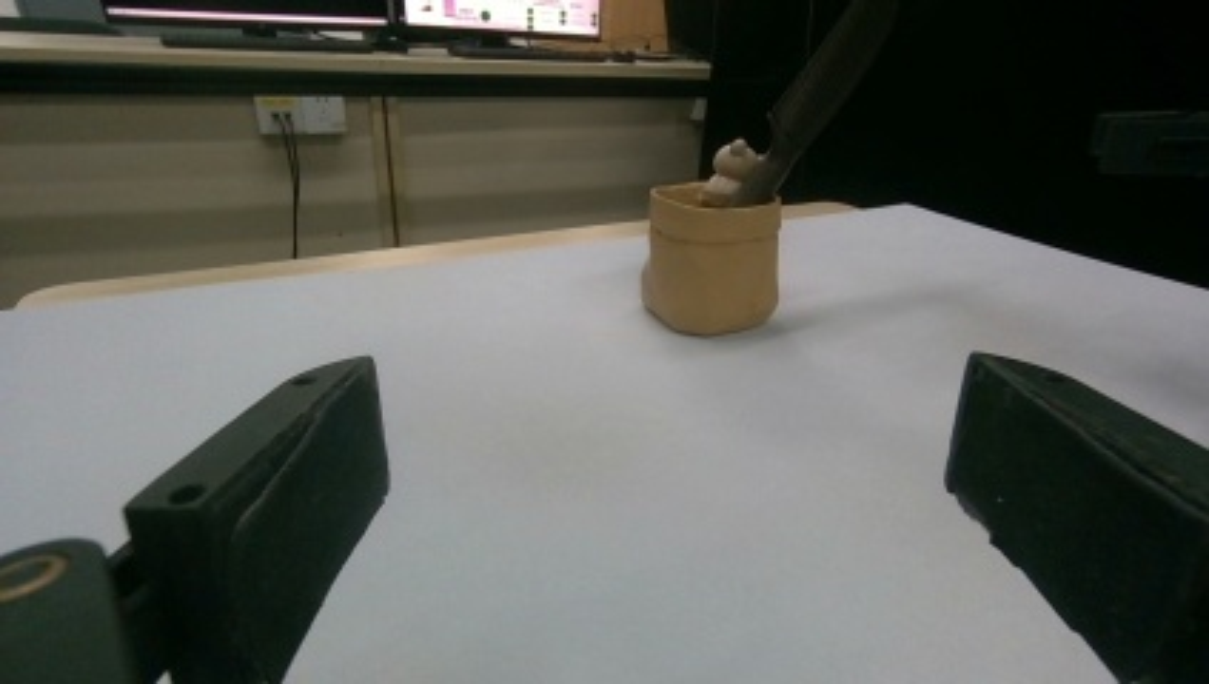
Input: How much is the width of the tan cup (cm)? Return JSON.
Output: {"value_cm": 7.4}
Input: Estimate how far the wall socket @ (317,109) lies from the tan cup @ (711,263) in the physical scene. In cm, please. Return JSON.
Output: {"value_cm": 126.5}
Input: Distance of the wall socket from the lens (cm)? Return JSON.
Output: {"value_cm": 131.4}
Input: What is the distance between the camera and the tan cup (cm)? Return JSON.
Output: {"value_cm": 34.2}
